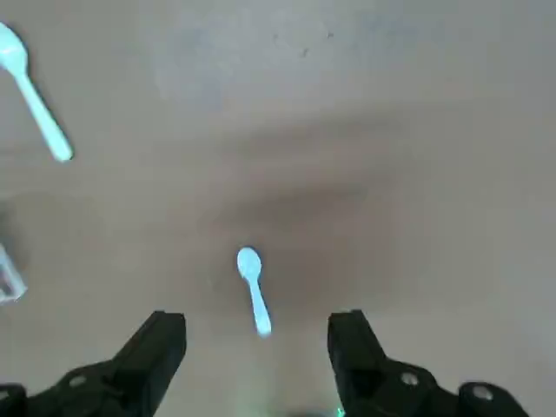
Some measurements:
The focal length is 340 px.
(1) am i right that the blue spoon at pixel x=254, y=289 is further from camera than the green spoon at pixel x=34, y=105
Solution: Yes
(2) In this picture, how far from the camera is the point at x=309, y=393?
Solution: 588 mm
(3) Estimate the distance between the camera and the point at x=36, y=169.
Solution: 432 mm
